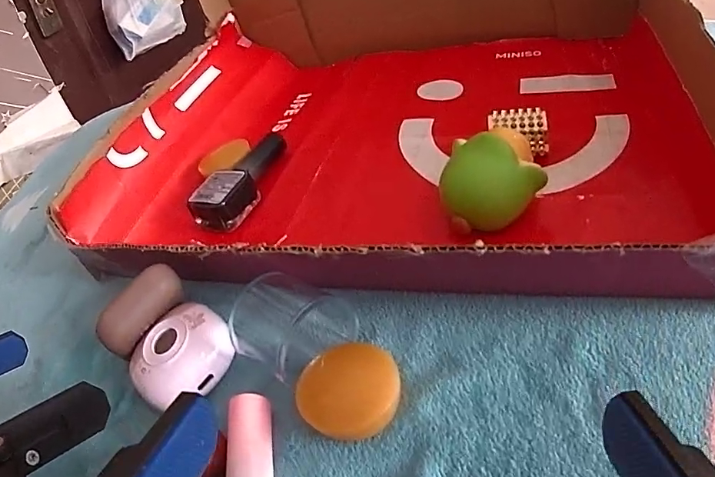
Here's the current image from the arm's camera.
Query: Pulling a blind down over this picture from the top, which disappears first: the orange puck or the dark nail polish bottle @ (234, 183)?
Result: the dark nail polish bottle
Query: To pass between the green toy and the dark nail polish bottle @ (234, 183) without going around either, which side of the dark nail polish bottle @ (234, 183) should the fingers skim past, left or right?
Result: right
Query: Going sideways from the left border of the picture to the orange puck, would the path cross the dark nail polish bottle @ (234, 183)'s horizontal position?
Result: yes
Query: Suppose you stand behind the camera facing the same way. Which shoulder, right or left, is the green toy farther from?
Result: left
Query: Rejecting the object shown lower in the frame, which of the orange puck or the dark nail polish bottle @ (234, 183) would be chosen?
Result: the dark nail polish bottle
